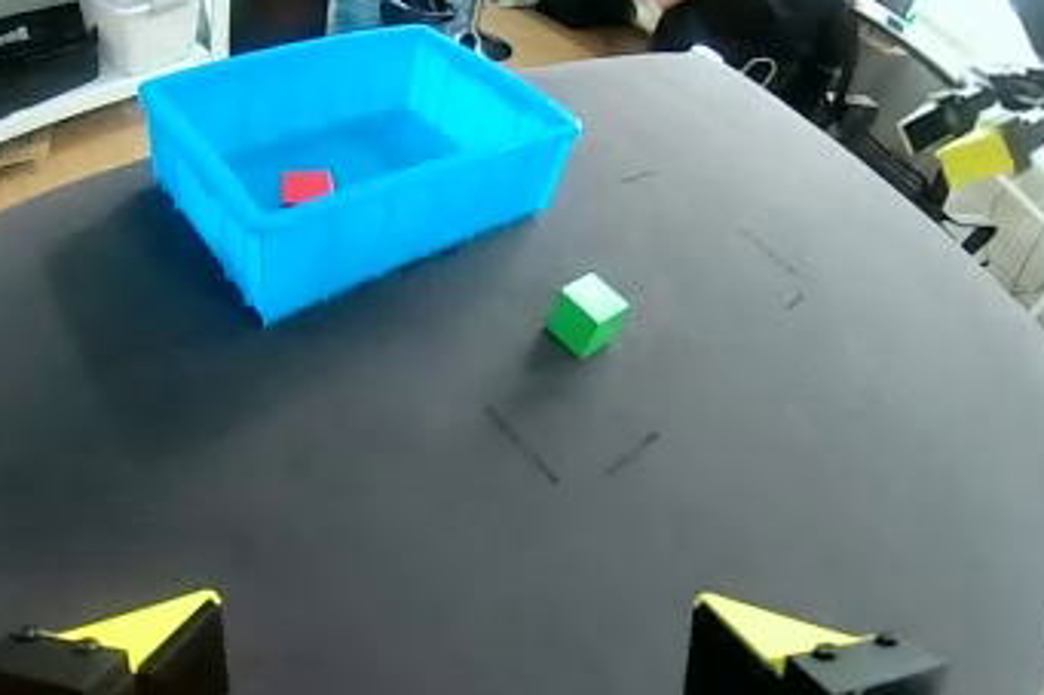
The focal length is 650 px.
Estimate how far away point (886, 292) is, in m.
0.481
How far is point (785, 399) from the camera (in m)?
0.363
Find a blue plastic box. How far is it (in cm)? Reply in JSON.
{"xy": [414, 139], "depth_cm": 45.4}
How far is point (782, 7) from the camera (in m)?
1.389
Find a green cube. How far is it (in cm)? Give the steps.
Pixel: (586, 316)
Edges: (559, 342), (613, 288)
Span in pixels = sqrt((613 - 559)^2 + (342 - 288)^2) = 76 px
Physical span: about 4.2 cm
Depth = focal length * physical span / span in pixels = 650 * 4.2 / 76 = 35.9 cm
